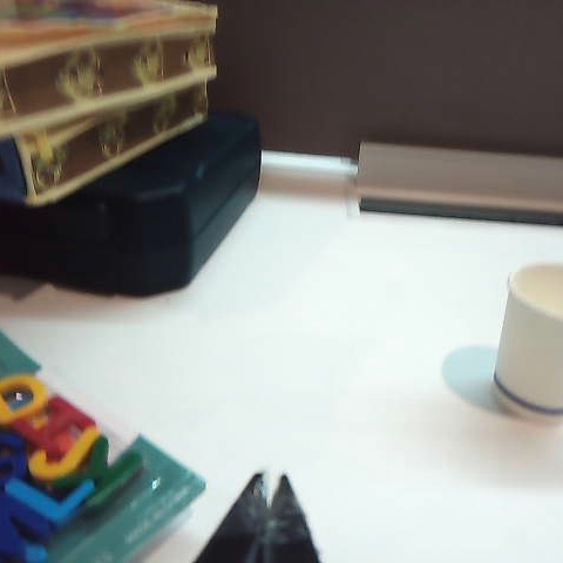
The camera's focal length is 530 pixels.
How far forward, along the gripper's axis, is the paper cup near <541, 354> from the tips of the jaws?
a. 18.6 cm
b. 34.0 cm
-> a
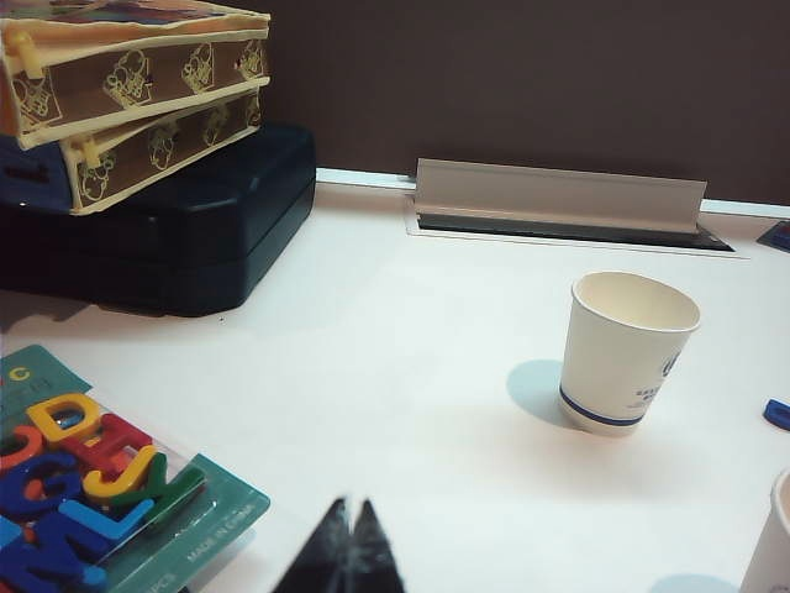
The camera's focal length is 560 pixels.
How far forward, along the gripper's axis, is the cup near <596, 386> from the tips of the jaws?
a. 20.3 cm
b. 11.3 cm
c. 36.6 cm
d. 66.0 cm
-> a
